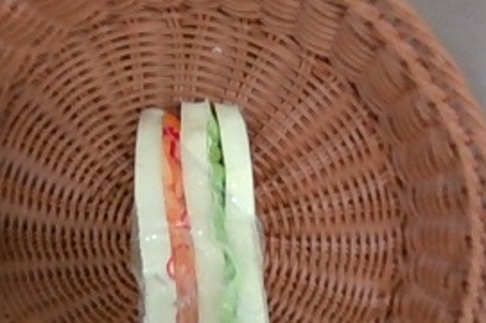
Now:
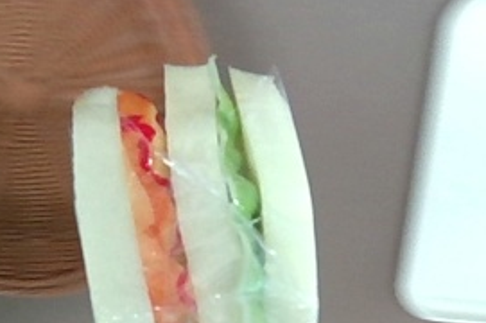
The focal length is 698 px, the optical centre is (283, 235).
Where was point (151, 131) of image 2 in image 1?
moved
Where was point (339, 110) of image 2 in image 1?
out of view
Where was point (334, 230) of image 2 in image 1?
out of view
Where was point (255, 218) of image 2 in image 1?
moved
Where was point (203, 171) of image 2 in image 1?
moved
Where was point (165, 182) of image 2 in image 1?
moved
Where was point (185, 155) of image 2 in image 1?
moved
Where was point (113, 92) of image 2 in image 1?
moved
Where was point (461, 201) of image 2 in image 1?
out of view
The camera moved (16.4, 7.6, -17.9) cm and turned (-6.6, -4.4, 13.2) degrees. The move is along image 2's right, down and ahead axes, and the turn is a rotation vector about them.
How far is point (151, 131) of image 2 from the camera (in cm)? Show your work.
Match in image 1: it moved, so can't triangulate
Depth by eye ≈ 13.9 cm
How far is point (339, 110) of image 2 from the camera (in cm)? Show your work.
Match in image 1: out of view, so can't triangulate
Depth by eye ≈ 53.5 cm
